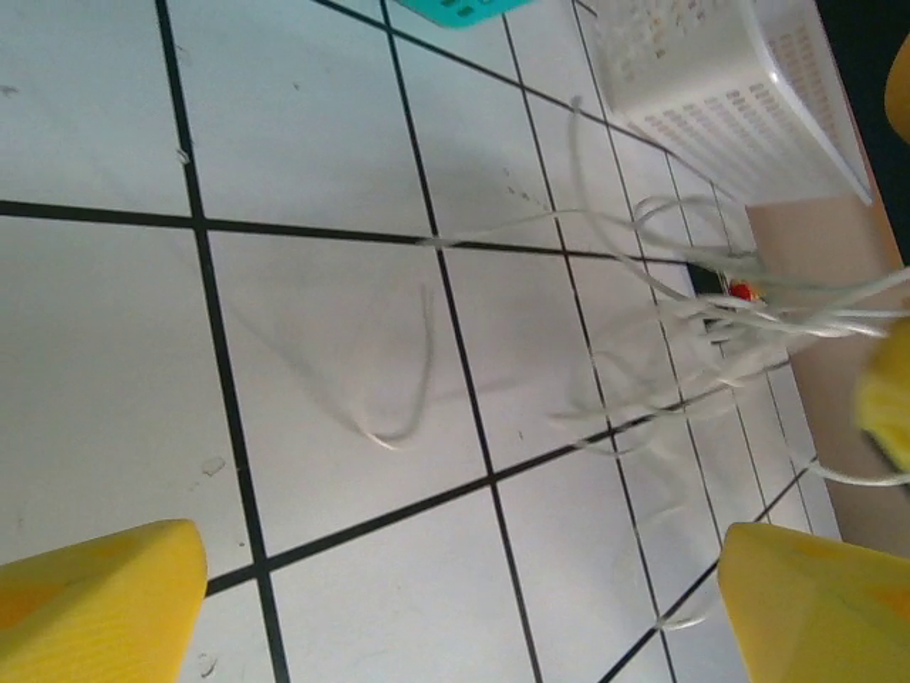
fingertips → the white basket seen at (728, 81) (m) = 0.352
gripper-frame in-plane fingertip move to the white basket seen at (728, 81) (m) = right 0.164 / up 0.065
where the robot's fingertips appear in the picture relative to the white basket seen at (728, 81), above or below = below
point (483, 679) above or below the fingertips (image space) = below
